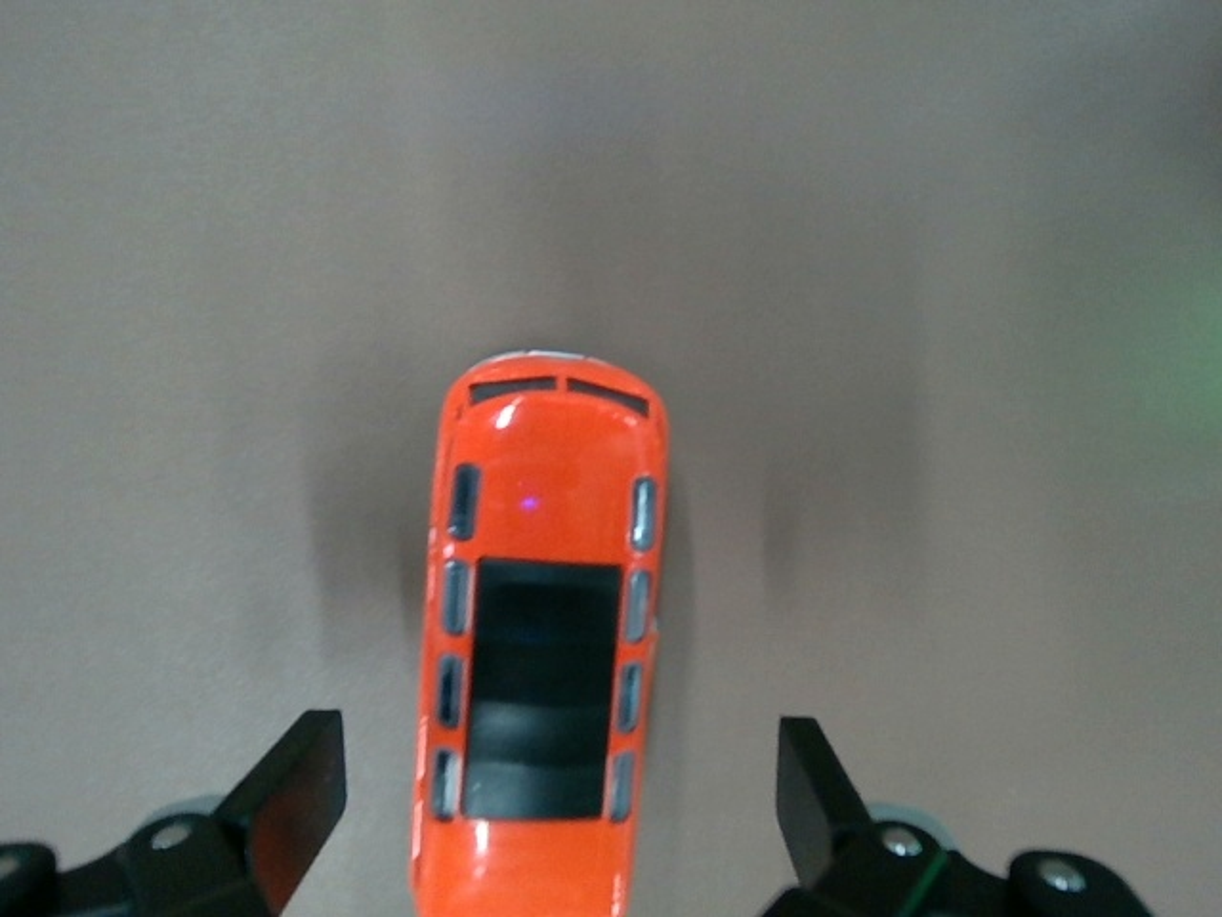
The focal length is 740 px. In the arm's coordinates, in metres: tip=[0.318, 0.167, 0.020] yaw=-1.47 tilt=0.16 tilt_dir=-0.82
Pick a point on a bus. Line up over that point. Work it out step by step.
Bus: at (543, 658)
Spot straight below the gripper: (566, 730)
Offset right in the picture ≈ -0.004 m
Offset up in the picture ≈ 0.018 m
Picture right, in the arm's axes = (cos(yaw), sin(yaw)) = (cos(-1.47), sin(-1.47)) = (0.101, -0.995)
Picture up, in the arm's axes = (-sin(yaw), cos(yaw)) = (0.995, 0.101)
Move = offset right × picture right + offset up × picture up = -0.004 × (0.101, -0.995) + 0.018 × (0.995, 0.101) = (0.018, 0.006) m
Target = tip + move = (0.318, 0.167) + (0.018, 0.006) = (0.336, 0.173) m
Distance to move = √(0.018² + 0.006²) = 0.019 m
Lined up already (within 0.02 m)? 0.019 < 0.02, so yes
